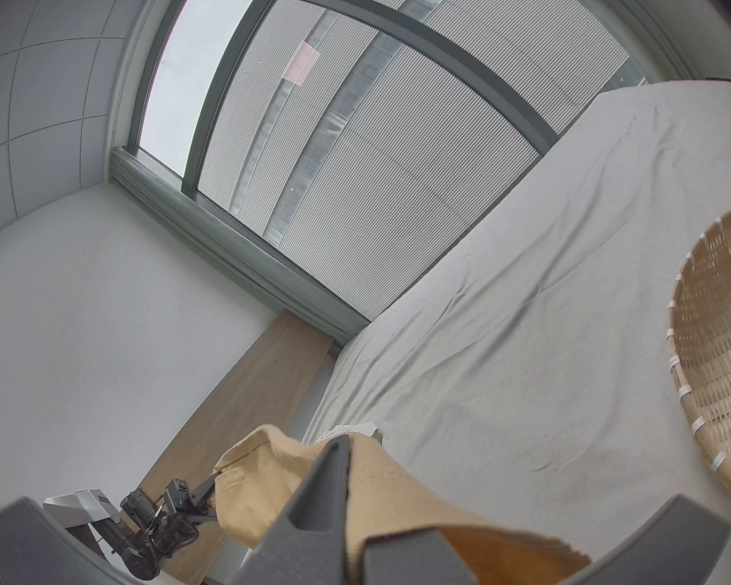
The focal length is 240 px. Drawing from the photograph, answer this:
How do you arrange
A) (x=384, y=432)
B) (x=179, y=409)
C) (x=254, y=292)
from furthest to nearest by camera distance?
(x=254, y=292)
(x=179, y=409)
(x=384, y=432)

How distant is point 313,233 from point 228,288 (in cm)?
68.8

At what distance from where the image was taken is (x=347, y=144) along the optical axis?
110.6 centimetres

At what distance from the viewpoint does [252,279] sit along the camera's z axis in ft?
4.65

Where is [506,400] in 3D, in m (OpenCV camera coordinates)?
(0.228, 0.167, 0.325)

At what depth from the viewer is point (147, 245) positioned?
122.7 centimetres

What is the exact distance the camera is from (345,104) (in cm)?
100.5

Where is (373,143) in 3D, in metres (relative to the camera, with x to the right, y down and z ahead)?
(0.048, -0.735, 1.076)

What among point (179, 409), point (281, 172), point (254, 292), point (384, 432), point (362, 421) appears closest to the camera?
point (384, 432)

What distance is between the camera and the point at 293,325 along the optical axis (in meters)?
1.47

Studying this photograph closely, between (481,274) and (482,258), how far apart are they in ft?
0.31

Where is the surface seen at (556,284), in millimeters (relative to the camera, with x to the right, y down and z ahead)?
(364, -21, 382)

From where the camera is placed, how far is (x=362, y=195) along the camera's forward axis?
1.21m

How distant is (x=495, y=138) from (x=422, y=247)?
0.65 m

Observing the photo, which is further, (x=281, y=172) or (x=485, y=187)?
(x=281, y=172)

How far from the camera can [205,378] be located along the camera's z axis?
38.38 inches

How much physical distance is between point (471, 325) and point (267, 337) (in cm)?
114.5

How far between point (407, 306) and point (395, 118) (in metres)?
0.89

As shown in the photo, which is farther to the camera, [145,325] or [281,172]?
[281,172]

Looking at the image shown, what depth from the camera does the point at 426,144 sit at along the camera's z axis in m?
1.02

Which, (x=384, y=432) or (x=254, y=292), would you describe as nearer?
(x=384, y=432)

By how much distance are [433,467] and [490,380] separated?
184mm

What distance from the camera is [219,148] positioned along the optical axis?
1251mm
